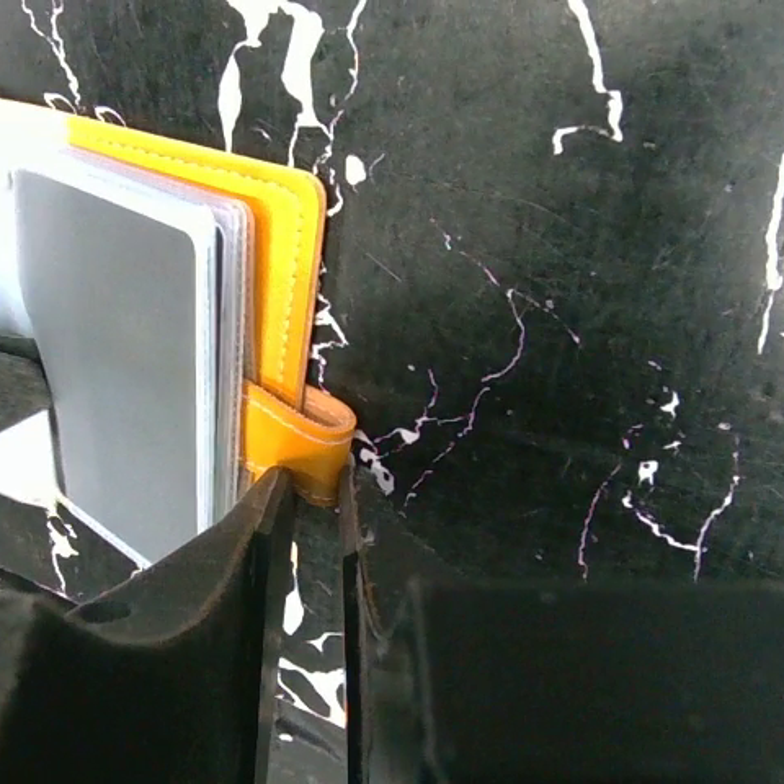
Prompt: is it lined up with the card holder @ [298, 423] within 3.2 cm or not
Response: Yes

